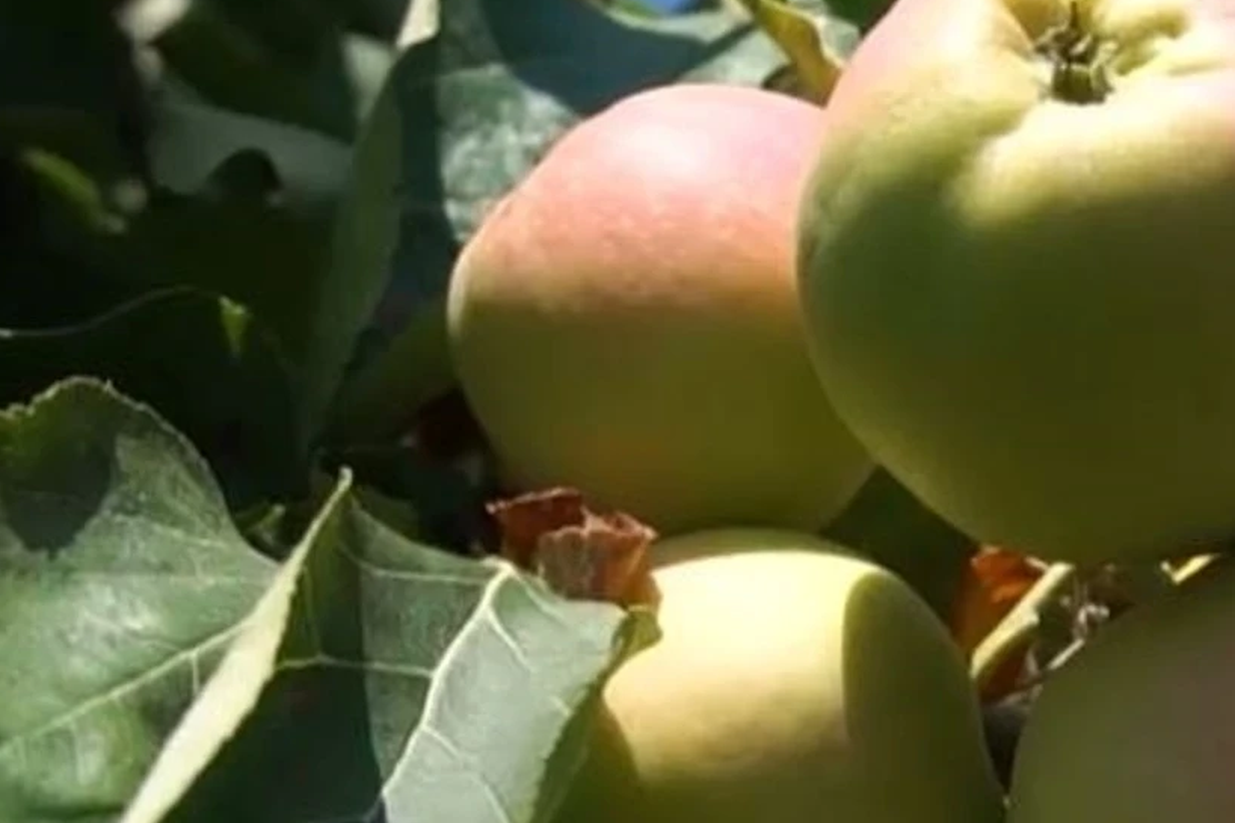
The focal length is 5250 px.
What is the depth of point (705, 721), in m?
0.548
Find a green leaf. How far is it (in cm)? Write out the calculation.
Location: (485, 126)
Endpoints: (305, 403), (583, 3)
Apparent size = √((583 - 305)² + (403 - 3)²) = 487 px
Actual size ≈ 6.6 cm
Distance from the camera = focal length × actual size / apparent size = 5250 × 6.6 / 487 = 71.1 cm
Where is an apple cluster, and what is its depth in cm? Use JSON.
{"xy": [1179, 769], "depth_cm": 53.1}
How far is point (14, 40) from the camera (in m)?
0.761
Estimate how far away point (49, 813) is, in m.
0.495
